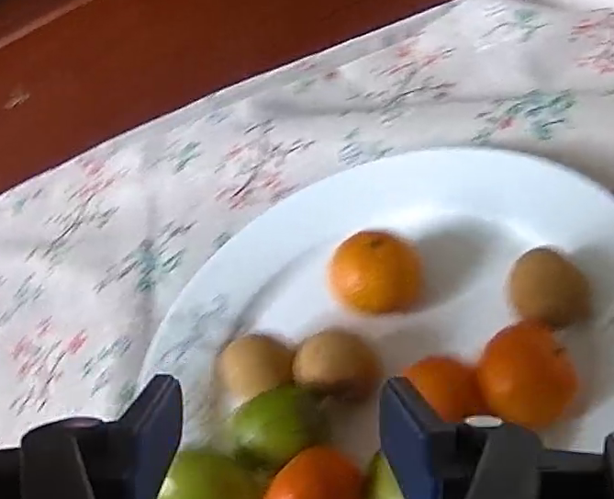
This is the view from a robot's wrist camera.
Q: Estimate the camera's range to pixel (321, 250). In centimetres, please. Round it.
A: 30 centimetres
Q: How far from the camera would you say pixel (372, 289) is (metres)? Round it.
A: 0.25 metres
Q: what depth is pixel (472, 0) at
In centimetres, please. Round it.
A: 37 centimetres
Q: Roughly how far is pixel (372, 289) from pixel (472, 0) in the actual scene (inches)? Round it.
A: 8 inches
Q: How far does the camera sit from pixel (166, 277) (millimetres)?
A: 332 millimetres
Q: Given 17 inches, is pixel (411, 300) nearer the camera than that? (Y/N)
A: Y
